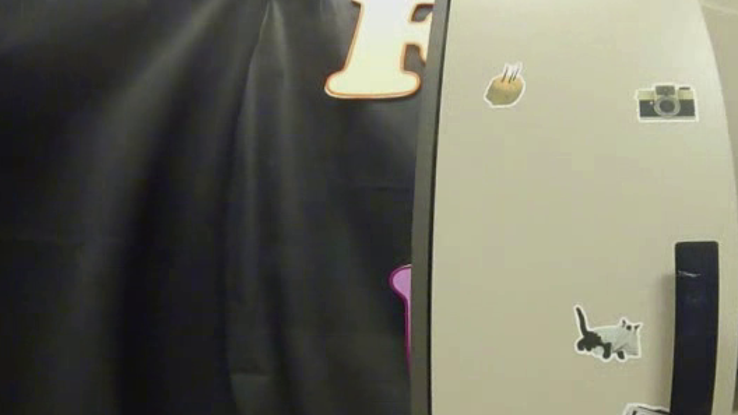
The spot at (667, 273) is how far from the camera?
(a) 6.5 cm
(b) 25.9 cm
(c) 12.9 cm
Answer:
(b)
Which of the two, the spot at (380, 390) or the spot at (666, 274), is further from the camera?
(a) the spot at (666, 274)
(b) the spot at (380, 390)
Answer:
(b)
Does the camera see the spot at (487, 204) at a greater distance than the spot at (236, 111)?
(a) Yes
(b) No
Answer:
(b)
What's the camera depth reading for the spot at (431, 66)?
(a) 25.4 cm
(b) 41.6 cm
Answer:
(b)
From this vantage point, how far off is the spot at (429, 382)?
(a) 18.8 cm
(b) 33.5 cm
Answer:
(b)
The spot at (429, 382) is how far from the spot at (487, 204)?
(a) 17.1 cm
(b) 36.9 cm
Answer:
(a)
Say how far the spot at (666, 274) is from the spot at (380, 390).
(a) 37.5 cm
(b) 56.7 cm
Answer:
(b)
